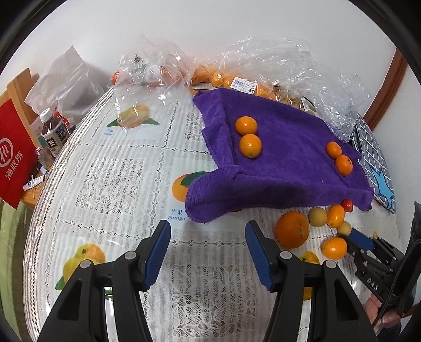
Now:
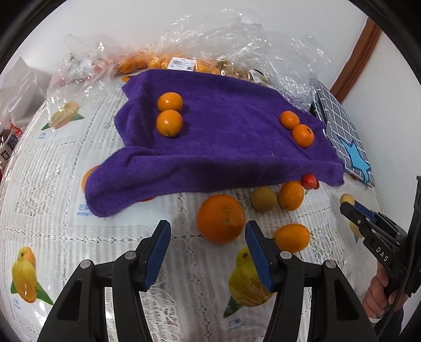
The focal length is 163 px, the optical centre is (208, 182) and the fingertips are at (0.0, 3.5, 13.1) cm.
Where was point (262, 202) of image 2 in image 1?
[318, 219]
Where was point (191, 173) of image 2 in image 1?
[274, 192]
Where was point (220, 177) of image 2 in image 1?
[293, 197]
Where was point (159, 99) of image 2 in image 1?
[238, 121]
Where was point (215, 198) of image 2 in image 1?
[292, 213]
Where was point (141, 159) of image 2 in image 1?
[245, 178]
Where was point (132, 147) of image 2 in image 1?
[236, 166]
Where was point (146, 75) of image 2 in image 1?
[220, 93]
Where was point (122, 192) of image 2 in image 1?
[219, 202]
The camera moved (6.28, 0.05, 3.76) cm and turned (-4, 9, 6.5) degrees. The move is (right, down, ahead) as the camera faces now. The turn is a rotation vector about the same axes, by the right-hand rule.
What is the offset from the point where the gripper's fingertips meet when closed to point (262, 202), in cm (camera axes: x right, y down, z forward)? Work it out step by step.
Same point in image 1: (318, 219)
Lens distortion: too large to triangulate
Estimated depth ≈ 15.5 cm
Right of the camera ≈ 5.4 cm
Down from the camera ≈ 2.0 cm
From the fingertips = (right, down, depth) - fingertips = (5.4, 2.0, 15.5) - (0.0, 3.5, 13.1) = (5.4, -1.5, 2.4) cm
Between the fingers? no
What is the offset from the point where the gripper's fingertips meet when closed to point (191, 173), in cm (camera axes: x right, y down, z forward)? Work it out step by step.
Same point in image 1: (274, 192)
Lens distortion: too large to triangulate
Estimated depth ≈ 14.4 cm
Right of the camera = (x - centre x) * depth / focal length = (191 - 208) * 14.4 / 163 = -1.5 cm
Down from the camera = (y - centre y) * depth / focal length = (173 - 182) * 14.4 / 163 = -0.8 cm
From the fingertips = (right, down, depth) - fingertips = (-1.5, -0.8, 14.4) - (0.0, 3.5, 13.1) = (-1.5, -4.3, 1.3) cm
Between the fingers? no
